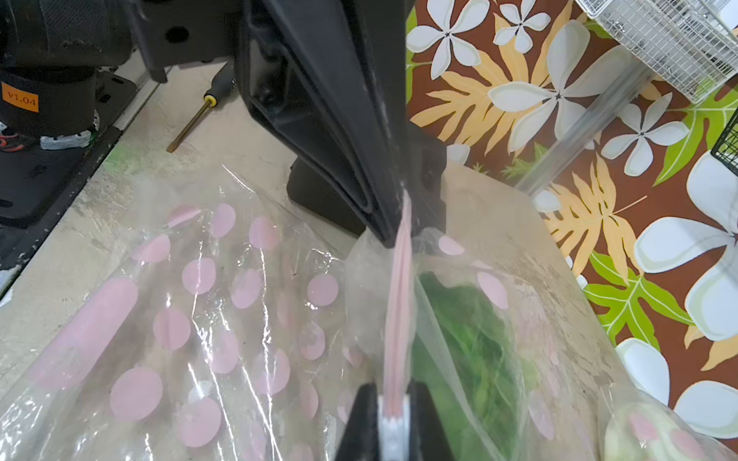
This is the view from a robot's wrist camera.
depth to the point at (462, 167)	70.0 cm
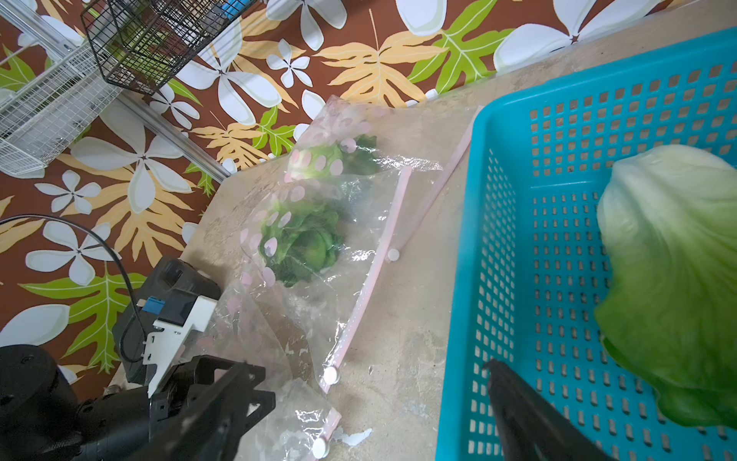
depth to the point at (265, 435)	33.3 cm
